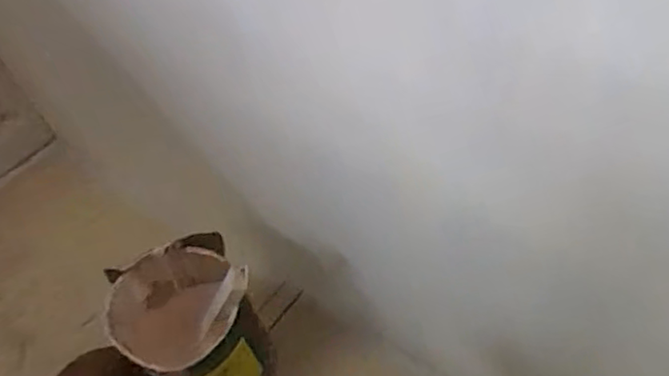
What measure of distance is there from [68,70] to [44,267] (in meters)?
0.37

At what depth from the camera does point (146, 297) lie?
0.90 m

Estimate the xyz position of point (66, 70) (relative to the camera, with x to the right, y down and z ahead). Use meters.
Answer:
(-0.503, -0.225, 1.223)

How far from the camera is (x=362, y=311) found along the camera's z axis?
0.97 metres

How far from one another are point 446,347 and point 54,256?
29.01 inches

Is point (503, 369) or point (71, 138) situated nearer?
point (503, 369)

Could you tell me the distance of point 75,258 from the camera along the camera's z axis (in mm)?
1161

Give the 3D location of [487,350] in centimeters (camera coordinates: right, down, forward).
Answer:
(23.5, 24.6, 88.9)

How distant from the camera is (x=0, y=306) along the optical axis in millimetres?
1106

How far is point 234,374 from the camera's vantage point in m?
0.84

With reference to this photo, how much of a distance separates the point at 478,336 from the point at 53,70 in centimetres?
93.9

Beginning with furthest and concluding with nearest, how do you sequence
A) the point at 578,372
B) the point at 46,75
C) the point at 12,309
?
1. the point at 46,75
2. the point at 12,309
3. the point at 578,372

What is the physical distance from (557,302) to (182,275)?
0.55m

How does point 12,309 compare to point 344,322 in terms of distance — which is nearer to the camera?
point 344,322

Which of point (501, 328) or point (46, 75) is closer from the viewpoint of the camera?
point (501, 328)

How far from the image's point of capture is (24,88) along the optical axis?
50.39 inches

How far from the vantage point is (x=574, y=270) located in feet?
2.74

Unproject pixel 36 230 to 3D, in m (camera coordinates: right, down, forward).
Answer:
(-0.553, 0.080, 1.224)

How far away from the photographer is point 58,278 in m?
1.14

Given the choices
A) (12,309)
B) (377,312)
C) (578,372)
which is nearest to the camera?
(578,372)

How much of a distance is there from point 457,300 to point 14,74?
37.65 inches

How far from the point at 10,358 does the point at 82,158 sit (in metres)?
0.45

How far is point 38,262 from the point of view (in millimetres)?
1166
